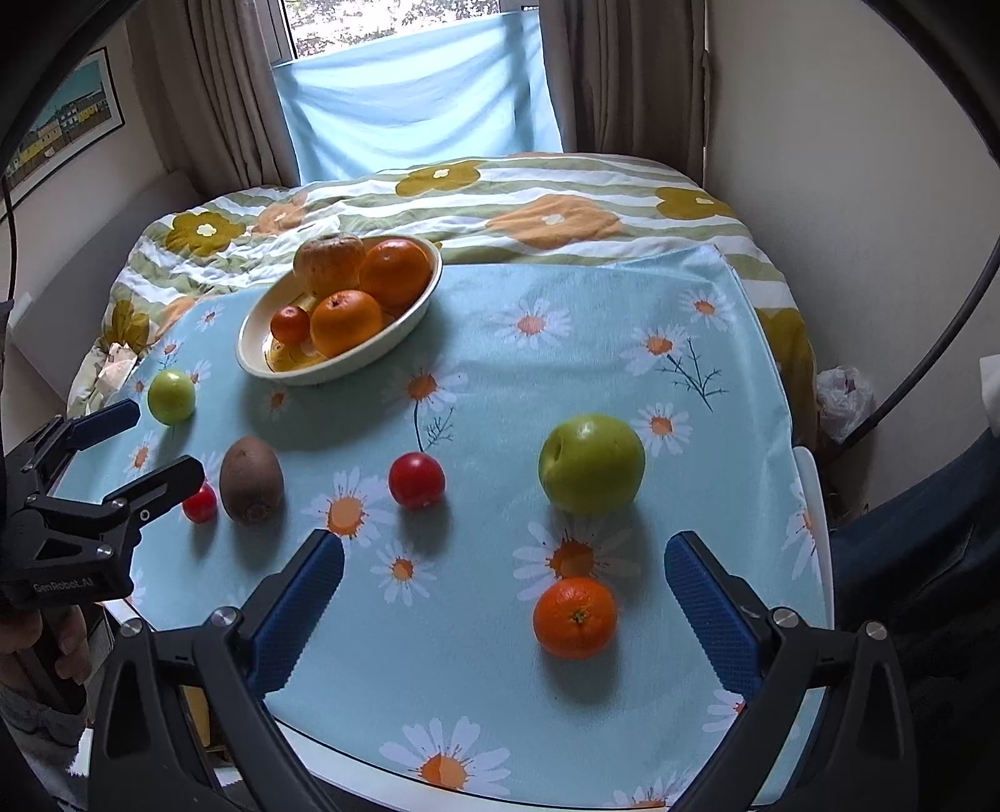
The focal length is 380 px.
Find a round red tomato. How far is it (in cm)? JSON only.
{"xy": [417, 479], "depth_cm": 19.8}
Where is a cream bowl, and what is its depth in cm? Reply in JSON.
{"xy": [249, 349], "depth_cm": 28.8}
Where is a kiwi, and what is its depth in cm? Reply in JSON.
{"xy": [251, 479], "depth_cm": 19.8}
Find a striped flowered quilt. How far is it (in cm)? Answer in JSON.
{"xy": [500, 200], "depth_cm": 83.6}
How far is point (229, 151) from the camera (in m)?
0.975
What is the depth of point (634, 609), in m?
0.168
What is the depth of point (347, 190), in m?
0.982
